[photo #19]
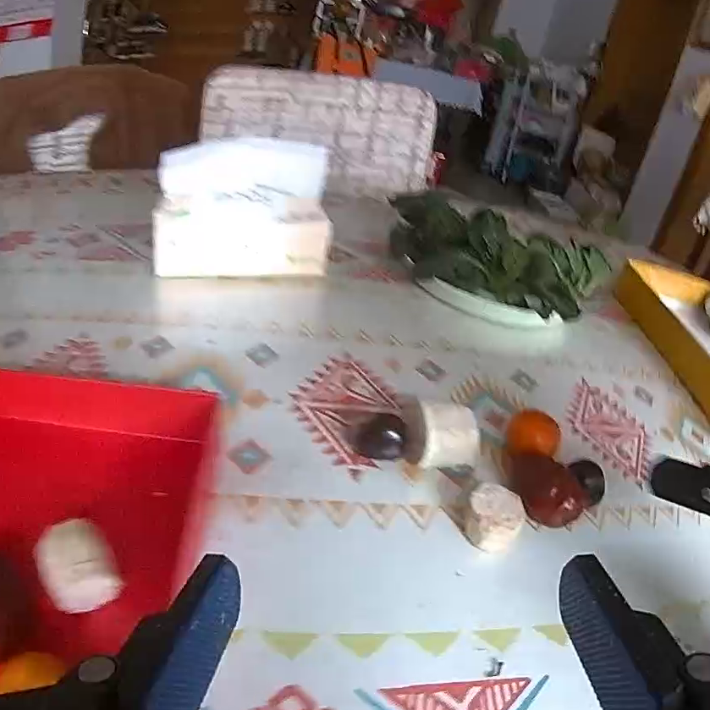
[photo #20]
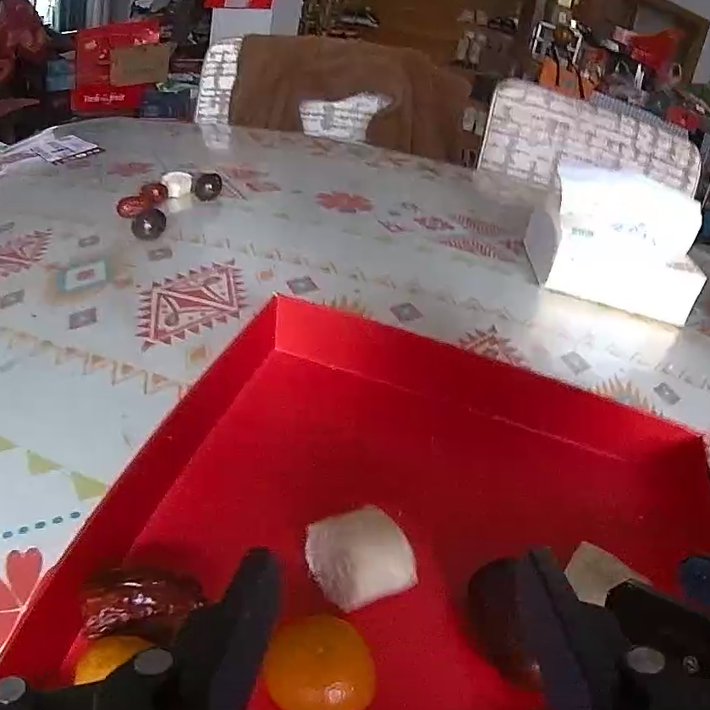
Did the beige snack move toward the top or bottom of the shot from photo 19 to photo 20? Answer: bottom
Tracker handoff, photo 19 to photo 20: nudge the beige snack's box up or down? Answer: down
